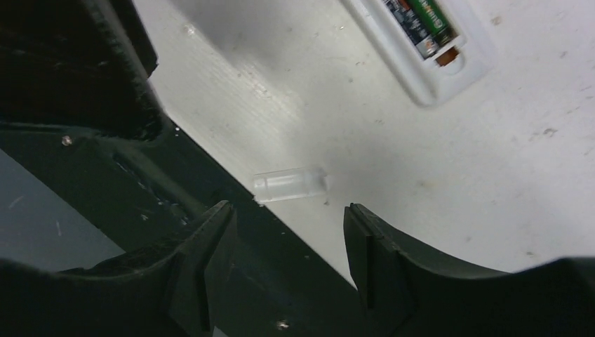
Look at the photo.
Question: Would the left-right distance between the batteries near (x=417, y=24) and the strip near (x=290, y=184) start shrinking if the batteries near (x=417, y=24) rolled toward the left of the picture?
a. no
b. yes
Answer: b

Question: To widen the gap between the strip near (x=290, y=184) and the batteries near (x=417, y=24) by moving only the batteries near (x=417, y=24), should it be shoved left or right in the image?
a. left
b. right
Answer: b

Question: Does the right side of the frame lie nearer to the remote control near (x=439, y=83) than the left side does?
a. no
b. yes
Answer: b

